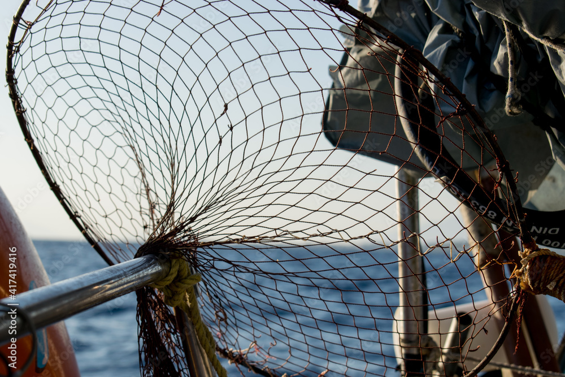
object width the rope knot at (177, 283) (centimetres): 3.6
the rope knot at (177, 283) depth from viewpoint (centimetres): 64.2
